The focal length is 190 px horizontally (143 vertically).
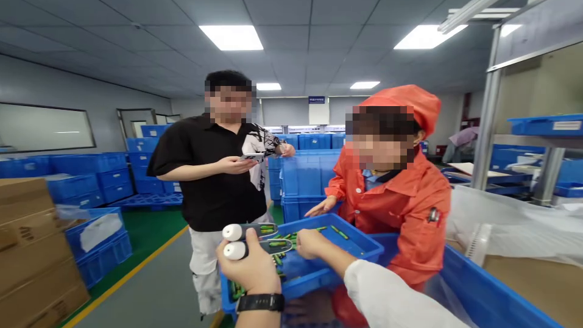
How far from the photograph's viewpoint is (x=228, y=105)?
0.857 metres

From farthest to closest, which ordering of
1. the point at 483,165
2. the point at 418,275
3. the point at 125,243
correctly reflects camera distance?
the point at 125,243 → the point at 483,165 → the point at 418,275

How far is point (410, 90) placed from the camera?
0.399 metres

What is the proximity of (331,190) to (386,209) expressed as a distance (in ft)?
0.861

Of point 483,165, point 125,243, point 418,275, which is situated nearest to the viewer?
point 418,275

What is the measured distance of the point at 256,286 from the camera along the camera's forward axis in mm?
328

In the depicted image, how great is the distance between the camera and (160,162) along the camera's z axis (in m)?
0.816

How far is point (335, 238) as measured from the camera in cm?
63.4

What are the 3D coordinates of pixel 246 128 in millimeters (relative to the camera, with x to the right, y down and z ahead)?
(-224, -244, 985)

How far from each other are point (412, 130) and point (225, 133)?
30.80 inches

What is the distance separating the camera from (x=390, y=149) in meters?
0.532

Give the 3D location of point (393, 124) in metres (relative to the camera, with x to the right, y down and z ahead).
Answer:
(0.236, -0.121, 0.409)

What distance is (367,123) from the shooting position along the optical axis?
446mm

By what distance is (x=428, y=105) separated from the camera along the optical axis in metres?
0.377

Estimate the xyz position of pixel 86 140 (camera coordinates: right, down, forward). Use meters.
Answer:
(-3.703, -0.588, 3.829)

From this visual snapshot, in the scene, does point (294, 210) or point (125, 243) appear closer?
point (294, 210)

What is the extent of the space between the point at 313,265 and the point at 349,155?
432mm

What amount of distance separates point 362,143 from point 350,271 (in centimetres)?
44.1

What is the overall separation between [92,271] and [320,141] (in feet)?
8.301

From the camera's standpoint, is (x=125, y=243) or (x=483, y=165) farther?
(x=125, y=243)

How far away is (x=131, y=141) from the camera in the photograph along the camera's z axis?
113.26 inches

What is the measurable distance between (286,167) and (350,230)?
524 mm
